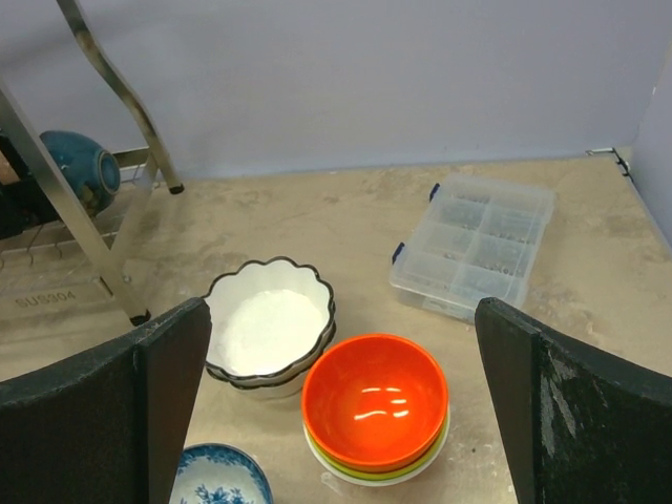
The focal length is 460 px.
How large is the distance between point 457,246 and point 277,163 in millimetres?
362

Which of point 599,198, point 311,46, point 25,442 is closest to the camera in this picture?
point 25,442

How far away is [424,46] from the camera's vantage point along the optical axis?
604mm

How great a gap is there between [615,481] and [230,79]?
685mm

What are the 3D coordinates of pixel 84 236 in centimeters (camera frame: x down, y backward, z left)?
(-1.5, -45.3, 24.8)

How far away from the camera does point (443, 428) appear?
335 mm

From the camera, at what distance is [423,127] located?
68.2 centimetres

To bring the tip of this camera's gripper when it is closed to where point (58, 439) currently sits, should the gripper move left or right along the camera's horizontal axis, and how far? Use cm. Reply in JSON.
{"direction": "left", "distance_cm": 4.6}

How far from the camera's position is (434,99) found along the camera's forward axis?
2.132 ft

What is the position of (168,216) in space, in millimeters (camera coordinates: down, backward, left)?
(-52, -687, 250)

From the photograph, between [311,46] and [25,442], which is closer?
[25,442]

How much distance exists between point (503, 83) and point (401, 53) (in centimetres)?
14.7

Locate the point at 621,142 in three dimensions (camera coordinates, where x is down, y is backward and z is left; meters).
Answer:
(-0.163, -0.663, -0.423)

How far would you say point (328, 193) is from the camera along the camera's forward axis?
0.672m

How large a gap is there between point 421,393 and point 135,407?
29.9 cm

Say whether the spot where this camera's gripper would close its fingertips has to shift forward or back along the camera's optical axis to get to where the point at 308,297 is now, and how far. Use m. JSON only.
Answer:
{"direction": "forward", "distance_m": 0.335}

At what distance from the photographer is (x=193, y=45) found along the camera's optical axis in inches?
24.98

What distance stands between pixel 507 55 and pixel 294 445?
0.544m

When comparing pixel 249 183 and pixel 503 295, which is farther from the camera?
pixel 249 183

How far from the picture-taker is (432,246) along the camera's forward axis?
0.512m

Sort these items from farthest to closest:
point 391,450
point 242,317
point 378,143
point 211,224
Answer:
point 378,143, point 211,224, point 242,317, point 391,450

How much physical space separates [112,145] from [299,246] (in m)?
0.395

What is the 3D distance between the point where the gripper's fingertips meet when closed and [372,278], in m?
0.393

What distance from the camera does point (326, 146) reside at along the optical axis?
0.719 metres

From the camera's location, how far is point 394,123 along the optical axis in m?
0.681

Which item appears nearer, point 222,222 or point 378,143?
point 222,222

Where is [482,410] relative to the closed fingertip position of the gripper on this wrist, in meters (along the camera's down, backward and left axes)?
(0.125, -0.256, -0.130)
